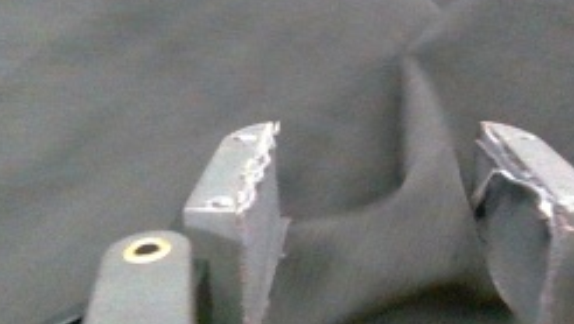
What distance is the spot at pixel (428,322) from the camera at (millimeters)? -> roughly 114 millimeters
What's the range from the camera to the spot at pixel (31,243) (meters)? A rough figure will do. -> roughly 0.14 meters
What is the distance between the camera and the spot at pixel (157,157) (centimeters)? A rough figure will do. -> roughly 16 centimeters
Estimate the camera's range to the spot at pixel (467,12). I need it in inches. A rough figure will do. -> roughly 6 inches
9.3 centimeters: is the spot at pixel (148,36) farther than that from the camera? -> yes
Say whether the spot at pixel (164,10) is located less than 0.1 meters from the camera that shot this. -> no
